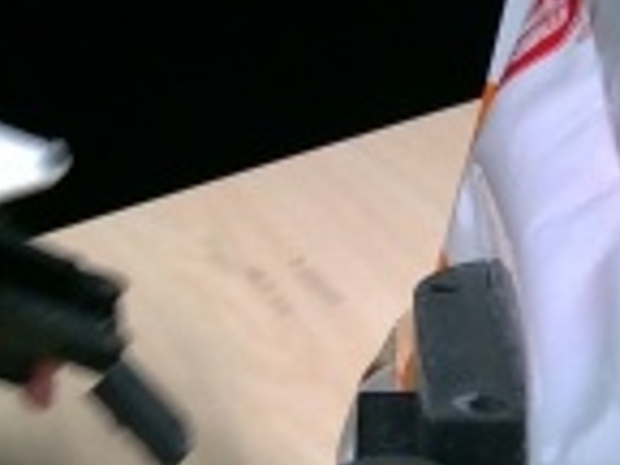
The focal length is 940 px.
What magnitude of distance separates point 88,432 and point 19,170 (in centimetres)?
17.3

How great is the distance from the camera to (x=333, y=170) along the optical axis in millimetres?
608

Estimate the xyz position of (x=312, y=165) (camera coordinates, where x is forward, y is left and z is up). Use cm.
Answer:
(61.6, -0.3, 4.3)

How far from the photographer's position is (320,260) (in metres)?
0.517

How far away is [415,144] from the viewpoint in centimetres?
62.6

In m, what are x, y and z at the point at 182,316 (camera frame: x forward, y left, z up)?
(0.489, 0.064, -0.044)

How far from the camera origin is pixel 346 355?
44.6cm

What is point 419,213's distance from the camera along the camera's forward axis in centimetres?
54.8

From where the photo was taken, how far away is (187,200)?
1.962 feet

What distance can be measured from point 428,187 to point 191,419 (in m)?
0.227

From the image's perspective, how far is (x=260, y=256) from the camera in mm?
531

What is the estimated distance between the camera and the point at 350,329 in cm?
46.1

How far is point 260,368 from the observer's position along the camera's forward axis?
0.446 meters

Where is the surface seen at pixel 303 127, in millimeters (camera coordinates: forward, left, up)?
(1129, 5, 125)

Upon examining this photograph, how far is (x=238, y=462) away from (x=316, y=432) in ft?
0.115
